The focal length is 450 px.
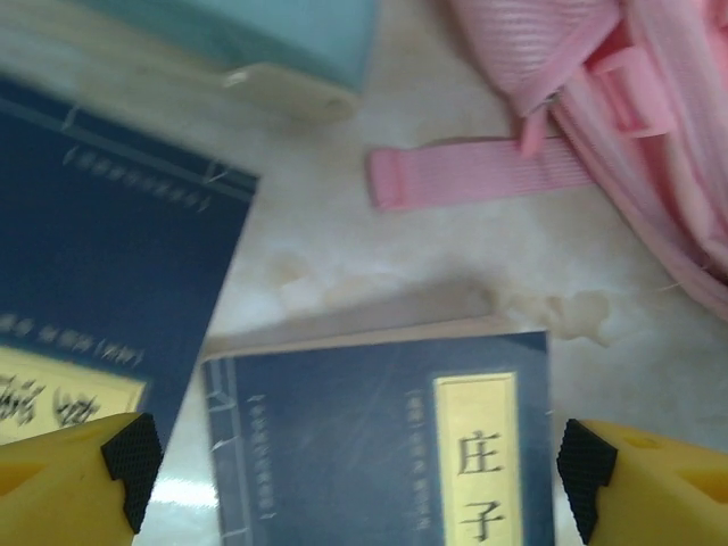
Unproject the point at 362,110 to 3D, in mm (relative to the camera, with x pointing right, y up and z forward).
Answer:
(2, 70, 190)

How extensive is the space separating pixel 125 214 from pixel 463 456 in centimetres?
15.5

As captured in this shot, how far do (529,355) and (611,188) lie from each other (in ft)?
0.30

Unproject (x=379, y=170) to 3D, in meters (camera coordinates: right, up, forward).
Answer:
(0.010, 0.046, 0.192)

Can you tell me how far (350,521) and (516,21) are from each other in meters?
0.19

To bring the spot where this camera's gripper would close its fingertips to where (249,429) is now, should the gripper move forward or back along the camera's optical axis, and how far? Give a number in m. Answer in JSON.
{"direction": "forward", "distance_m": 0.076}

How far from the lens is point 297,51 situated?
13.6 cm

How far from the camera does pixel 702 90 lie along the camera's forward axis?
0.15 metres

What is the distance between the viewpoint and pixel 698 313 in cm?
24.5

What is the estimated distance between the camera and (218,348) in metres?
0.18

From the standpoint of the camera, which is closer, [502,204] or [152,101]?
[152,101]

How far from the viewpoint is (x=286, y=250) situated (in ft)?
0.60

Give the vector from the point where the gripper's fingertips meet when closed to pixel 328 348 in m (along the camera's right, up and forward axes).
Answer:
(-0.012, 0.007, 0.078)

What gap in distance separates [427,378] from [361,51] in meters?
0.12

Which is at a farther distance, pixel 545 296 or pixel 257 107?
pixel 545 296

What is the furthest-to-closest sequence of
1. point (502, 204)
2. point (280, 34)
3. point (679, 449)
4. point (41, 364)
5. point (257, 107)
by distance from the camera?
point (502, 204) > point (257, 107) > point (41, 364) > point (280, 34) > point (679, 449)

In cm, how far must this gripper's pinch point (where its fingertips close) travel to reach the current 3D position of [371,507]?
9.8

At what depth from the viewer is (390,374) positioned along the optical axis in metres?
0.17

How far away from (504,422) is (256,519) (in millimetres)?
103

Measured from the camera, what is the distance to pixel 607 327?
0.23 meters

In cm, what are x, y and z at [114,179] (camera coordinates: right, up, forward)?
(-8.7, 3.5, 15.9)

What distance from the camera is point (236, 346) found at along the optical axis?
178mm

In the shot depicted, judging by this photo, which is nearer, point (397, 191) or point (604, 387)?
point (397, 191)

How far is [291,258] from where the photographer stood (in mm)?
183

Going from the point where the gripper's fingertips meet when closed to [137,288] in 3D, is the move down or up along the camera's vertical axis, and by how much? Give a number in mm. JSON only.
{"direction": "up", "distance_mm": 30}

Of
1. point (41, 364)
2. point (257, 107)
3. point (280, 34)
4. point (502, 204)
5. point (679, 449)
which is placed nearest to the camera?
point (679, 449)

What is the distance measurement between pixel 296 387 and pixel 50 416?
8.4cm
